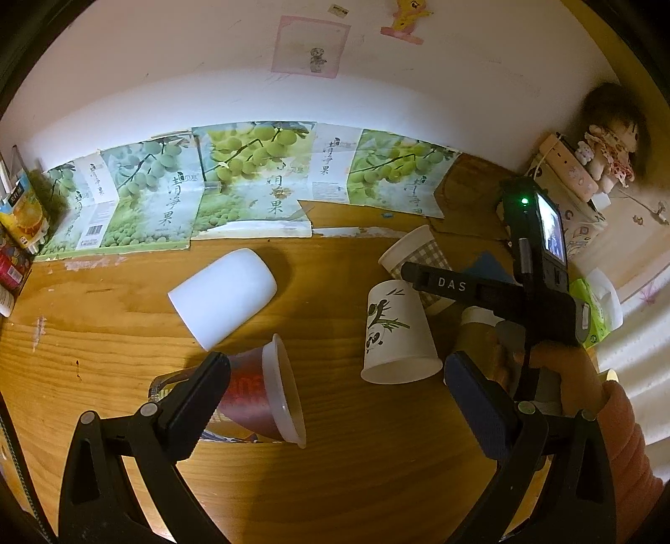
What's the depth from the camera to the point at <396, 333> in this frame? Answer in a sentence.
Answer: It's 8.0 in away.
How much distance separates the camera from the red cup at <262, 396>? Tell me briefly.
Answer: Around 5.6 in.
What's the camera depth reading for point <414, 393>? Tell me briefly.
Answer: Roughly 9.4 in.
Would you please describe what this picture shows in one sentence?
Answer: A wooden table holds several cups lying or standing in front of leaflets with green fruit on them, while a hand at the right grips a black handheld device and black gripper jaws reach in from below.
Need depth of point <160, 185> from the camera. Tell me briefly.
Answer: Around 11.5 in.
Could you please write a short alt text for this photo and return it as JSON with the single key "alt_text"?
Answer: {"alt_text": "Several cups on a wooden tabletop, with a hand holding a black device at the right and black gripper jaws in the foreground."}
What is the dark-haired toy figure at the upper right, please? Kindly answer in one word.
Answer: Doll
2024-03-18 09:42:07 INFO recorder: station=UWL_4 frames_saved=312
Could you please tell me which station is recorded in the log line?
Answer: The station recorded in the log line is UWL_4.
